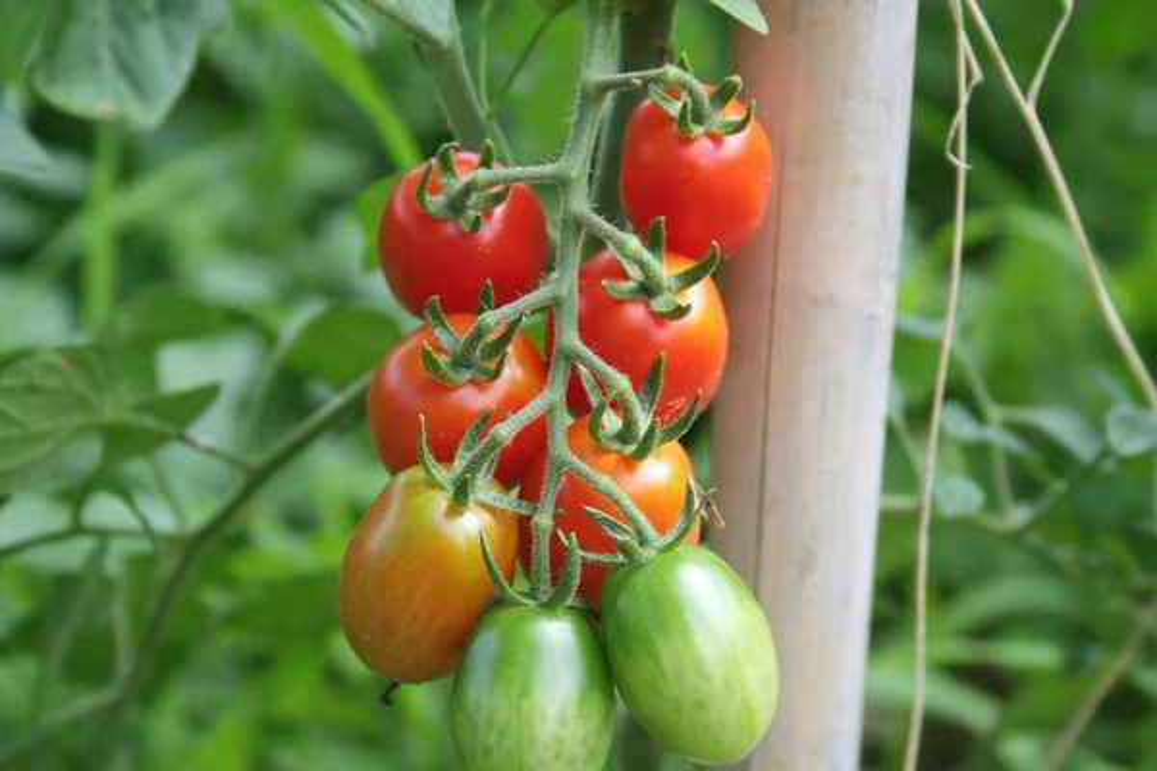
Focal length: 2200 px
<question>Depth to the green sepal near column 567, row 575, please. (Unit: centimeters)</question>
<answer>44.4</answer>
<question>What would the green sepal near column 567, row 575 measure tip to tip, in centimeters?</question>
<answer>1.5</answer>
